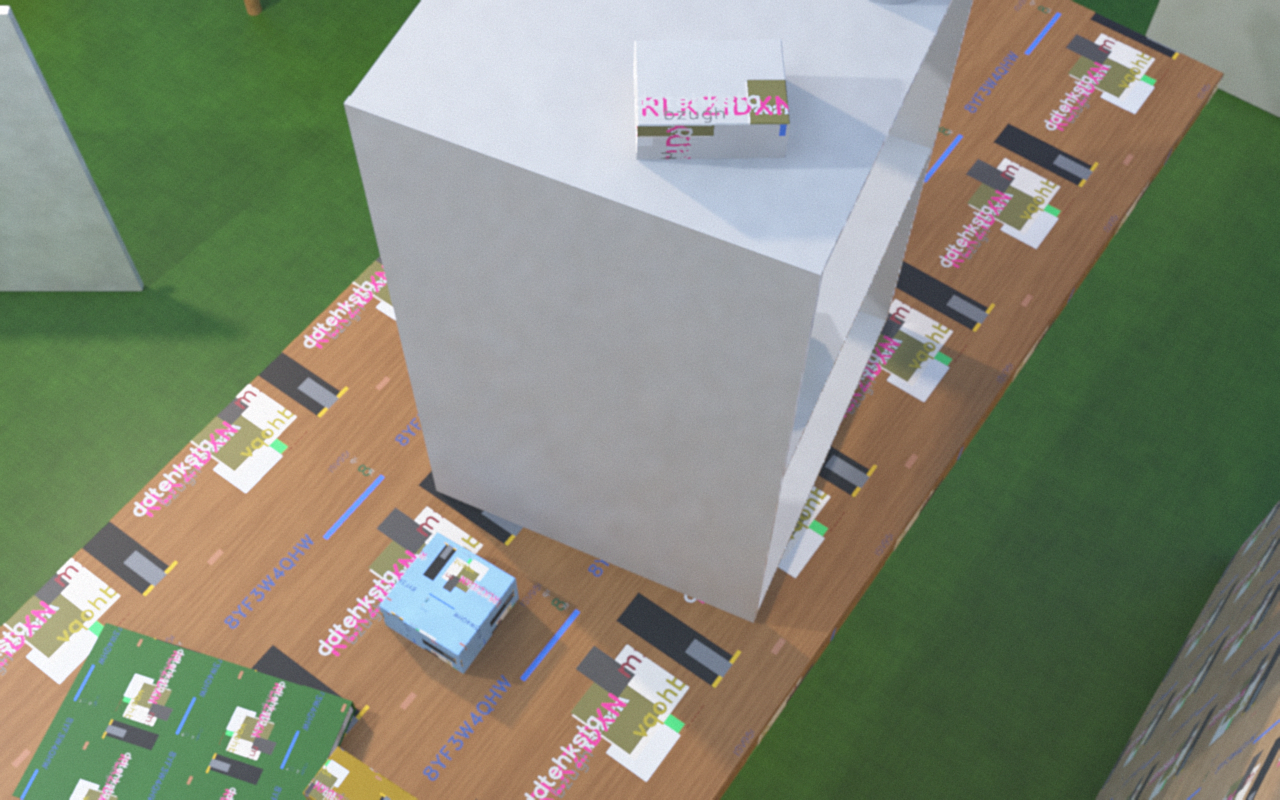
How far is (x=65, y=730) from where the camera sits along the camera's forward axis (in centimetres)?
121.5

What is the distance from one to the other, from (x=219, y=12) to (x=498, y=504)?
1.907m

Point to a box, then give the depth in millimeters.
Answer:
(710, 99), 874 millimeters

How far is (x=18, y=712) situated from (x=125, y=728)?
104mm

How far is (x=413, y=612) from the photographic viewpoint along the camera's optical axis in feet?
4.090

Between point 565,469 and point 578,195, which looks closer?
point 578,195

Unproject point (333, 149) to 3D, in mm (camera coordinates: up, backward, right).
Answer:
(462, -2696, -565)

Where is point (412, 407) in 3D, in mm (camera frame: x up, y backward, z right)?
(-7, -1403, -218)

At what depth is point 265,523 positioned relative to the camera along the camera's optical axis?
133.8 cm

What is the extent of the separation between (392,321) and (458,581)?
31.6cm

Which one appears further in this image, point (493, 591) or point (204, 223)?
point (204, 223)

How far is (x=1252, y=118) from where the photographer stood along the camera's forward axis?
9.033ft

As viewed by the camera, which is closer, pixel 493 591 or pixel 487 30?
pixel 487 30

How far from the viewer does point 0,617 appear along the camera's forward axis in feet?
7.266

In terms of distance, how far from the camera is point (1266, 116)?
275.6 cm

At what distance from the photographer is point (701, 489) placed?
1127 mm

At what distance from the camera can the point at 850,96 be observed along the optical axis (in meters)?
0.918

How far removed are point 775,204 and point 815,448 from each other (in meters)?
0.534
